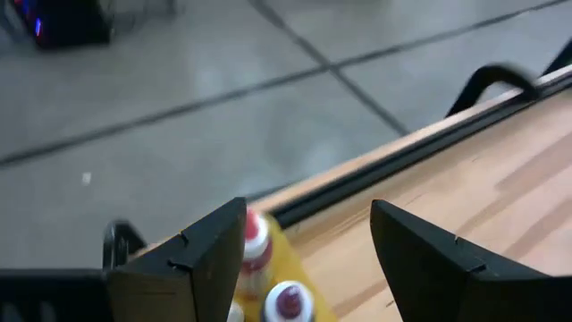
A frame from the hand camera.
Relative to the jaws, the side-to-side position of the small bottle near 289,302 is 1.0 cm to the left.
In the tool frame, the small bottle near 289,302's up/down displacement from the approach line is 7.1 cm down.
The forward distance from the fingertips along the gripper's axis to the small bottle near 289,302 is 2.6 cm.
